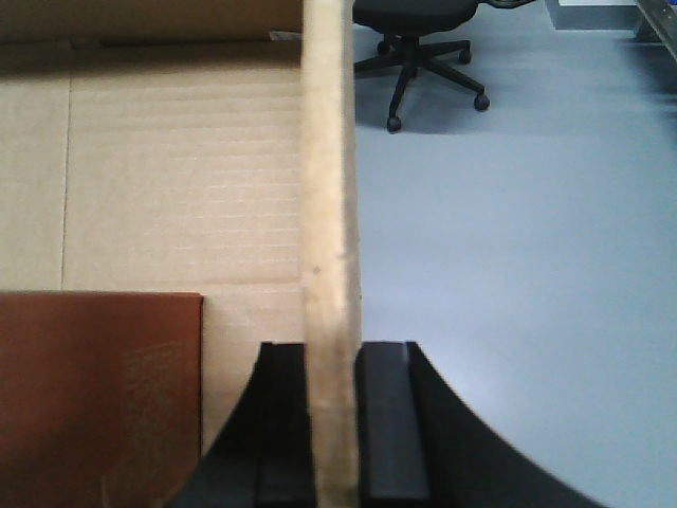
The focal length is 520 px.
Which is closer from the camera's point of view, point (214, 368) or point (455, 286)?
point (214, 368)

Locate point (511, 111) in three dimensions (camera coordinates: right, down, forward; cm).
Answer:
(50.0, -36.2, 152.2)

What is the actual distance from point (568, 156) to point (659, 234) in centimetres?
27.9

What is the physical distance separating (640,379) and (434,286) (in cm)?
44.4

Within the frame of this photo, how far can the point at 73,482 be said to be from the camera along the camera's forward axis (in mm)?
206

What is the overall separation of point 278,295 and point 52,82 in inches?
6.97

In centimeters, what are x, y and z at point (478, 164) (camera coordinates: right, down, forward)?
(37.3, -19.2, 139.5)

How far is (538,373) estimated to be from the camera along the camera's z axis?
105.5cm

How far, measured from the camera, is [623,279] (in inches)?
45.33

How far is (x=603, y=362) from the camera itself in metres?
1.055

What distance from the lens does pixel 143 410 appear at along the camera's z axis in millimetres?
232

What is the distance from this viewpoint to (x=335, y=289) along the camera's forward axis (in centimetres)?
9.0

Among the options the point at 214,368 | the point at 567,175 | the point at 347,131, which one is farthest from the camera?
the point at 567,175

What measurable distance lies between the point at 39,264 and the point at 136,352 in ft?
0.323

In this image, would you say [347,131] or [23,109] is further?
[23,109]

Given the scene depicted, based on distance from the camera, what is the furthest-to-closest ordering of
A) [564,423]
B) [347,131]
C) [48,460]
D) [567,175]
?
[567,175] → [564,423] → [48,460] → [347,131]

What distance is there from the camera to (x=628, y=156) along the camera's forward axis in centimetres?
136.5

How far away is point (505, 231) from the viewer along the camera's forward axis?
1.191m

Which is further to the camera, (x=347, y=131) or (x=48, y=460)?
(x=48, y=460)

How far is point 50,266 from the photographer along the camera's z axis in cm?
28.5

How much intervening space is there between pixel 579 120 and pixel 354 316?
58.77 inches

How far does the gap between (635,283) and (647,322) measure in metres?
0.090

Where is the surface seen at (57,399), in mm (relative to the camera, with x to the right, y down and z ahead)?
(-104, 61, 197)
